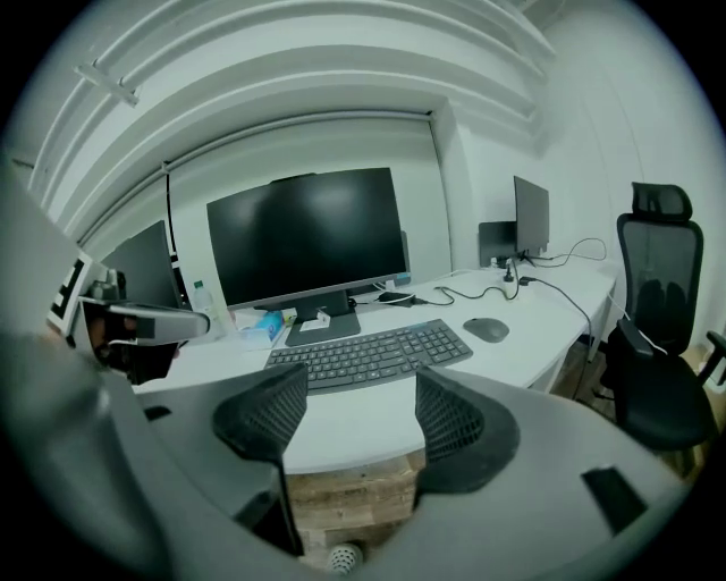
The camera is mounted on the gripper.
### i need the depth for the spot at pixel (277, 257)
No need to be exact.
around 424 mm

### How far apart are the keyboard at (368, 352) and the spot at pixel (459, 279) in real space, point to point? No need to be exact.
around 613 mm

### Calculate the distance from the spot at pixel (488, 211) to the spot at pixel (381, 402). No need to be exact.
around 1059 mm

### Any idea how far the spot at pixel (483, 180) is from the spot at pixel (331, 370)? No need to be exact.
around 1144 mm

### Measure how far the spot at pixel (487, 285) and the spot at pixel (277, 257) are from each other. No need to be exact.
around 758 mm

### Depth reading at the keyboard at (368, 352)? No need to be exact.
around 332 mm

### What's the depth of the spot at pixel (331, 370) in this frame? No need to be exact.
around 298 mm

